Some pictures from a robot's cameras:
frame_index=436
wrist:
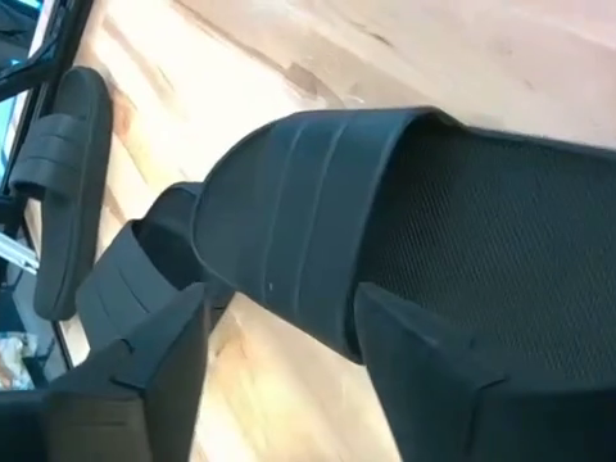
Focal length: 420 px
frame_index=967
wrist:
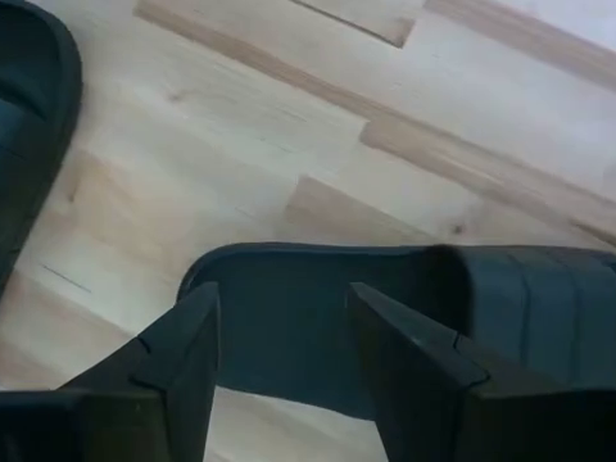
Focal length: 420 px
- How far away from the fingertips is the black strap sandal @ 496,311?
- 12.3 centimeters
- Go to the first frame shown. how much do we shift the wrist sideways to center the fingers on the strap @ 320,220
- right: 1.4 centimeters
